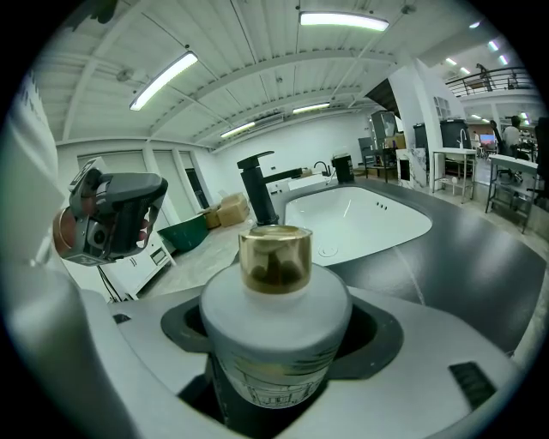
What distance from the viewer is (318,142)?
4.57 meters

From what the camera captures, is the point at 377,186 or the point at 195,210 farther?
the point at 195,210

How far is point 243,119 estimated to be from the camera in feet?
10.58

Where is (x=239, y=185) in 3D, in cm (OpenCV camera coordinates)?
(-160.1, -152.5, 534.2)

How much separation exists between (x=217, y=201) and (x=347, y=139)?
5.82 metres

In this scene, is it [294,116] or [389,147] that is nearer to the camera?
[389,147]

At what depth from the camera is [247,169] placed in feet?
0.99

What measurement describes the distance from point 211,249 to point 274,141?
176.71 inches

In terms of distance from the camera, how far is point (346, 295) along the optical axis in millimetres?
77

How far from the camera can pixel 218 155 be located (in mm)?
4941

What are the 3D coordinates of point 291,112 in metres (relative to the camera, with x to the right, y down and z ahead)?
(0.509, -3.896, 3.842)

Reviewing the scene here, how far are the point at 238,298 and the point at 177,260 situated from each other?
2997 millimetres

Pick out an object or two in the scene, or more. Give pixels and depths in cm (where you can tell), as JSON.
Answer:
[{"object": "black sink counter", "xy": [480, 253]}, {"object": "white basin", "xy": [361, 218], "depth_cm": 34.9}, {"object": "gold cap", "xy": [275, 264], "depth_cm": 7.2}]

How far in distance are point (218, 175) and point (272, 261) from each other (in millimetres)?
5870

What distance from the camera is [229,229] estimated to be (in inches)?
121.05

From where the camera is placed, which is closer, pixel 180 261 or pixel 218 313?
pixel 218 313

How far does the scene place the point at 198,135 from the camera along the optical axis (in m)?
3.39

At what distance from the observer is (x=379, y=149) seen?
2.89 m
